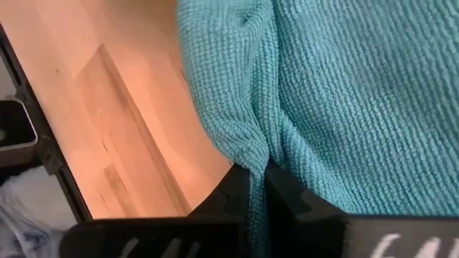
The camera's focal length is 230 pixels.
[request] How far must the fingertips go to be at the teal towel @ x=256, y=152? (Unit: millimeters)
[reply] 13
